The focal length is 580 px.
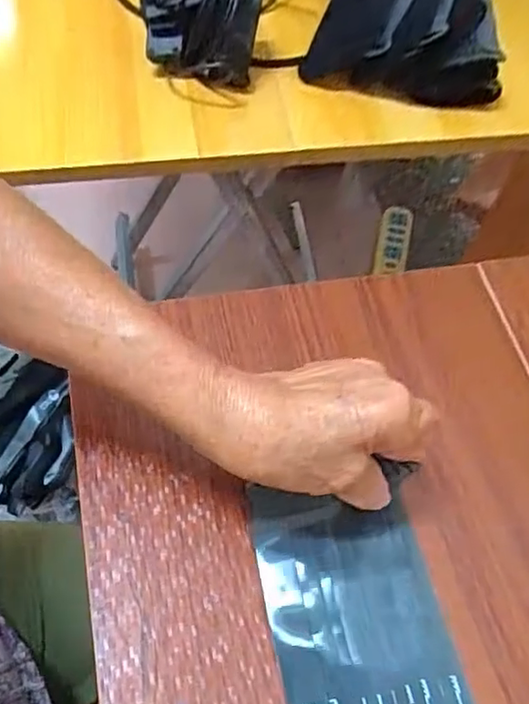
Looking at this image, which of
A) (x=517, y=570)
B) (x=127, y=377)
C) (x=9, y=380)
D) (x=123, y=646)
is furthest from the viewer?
(x=9, y=380)

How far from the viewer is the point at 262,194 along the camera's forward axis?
0.905m

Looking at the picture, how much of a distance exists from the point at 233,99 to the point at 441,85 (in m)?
0.182

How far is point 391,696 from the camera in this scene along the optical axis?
26.2 cm

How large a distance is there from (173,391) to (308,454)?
6.5 cm

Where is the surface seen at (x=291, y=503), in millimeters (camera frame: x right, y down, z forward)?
(13, 84, 310)

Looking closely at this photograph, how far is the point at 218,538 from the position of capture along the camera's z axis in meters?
0.315

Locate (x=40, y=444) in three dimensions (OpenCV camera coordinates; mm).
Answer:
(-269, 111, 658)

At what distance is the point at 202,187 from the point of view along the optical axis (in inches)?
42.52

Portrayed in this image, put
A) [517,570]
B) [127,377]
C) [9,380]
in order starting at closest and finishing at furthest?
[127,377] → [517,570] → [9,380]

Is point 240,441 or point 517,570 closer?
point 240,441

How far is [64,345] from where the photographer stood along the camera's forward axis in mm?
258

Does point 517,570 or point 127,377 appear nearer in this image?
point 127,377

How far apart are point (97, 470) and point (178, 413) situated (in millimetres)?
101

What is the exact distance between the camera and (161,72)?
62.6cm

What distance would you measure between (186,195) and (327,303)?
707 mm

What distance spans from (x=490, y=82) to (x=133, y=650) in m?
0.574

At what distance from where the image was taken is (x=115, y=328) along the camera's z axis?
0.843 ft

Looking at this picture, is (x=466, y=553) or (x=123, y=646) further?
(x=466, y=553)

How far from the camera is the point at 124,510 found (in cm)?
31.4

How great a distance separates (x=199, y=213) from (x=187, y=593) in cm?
91.6

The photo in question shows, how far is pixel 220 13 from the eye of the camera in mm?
599

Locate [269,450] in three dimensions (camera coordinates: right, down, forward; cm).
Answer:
(0.1, 4.6, 25.9)
